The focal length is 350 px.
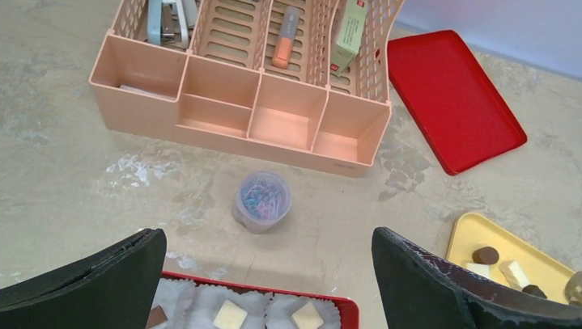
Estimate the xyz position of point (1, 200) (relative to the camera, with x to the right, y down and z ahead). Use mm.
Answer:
(-293, 37, 341)

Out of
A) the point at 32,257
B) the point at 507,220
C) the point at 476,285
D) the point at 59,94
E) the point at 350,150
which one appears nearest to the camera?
the point at 476,285

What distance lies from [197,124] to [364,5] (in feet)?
1.036

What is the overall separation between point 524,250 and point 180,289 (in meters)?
0.483

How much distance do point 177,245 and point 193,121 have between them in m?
0.146

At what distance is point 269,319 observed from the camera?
355 mm

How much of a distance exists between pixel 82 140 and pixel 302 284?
30.0 centimetres

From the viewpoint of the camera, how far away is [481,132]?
58.7cm

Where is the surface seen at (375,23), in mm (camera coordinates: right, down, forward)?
(123, -203, 511)

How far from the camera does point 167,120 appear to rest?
37.8cm

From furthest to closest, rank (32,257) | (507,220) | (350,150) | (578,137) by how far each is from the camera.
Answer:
(578,137) > (507,220) > (350,150) > (32,257)

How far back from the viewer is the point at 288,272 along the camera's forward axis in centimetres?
39.7

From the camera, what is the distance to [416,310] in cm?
9.8

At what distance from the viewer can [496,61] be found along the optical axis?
681mm

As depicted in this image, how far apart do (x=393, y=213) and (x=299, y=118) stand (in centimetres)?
18.0

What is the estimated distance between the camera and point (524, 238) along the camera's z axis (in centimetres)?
52.3

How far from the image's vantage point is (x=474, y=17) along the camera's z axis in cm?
64.5

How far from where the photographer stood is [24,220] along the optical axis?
340mm

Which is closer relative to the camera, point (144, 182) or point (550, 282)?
point (144, 182)

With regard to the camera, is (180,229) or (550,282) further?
(550,282)

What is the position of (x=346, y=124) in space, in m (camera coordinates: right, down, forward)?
(0.074, -0.053, 0.470)

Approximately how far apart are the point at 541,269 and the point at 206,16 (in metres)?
0.610

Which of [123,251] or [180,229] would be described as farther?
[180,229]
